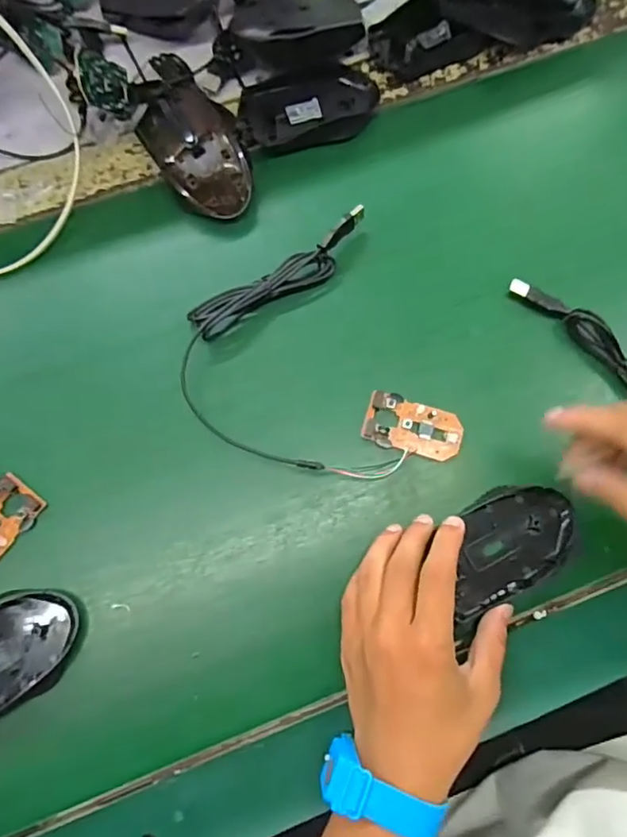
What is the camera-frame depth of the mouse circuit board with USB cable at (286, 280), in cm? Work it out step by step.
Opposite edges: (345, 214), (455, 457)
True size parallel to the image plane ≈ 18.7 cm
Size in the image = √((455 - 345)² + (457 - 214)²) = 267 px
Focal length ≈ 550 px
Distance from the camera = focal length × true size / size in the image = 550 × 18.7 / 267 = 38.5 cm
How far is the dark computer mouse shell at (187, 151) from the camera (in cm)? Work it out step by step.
Opposite edges: (153, 97), (242, 215)
True size parallel to the image plane ≈ 11.3 cm
Size in the image = √((242 - 153)² + (215 - 97)²) = 148 px
Distance from the camera = focal length × true size / size in the image = 550 × 11.3 / 148 = 42.0 cm
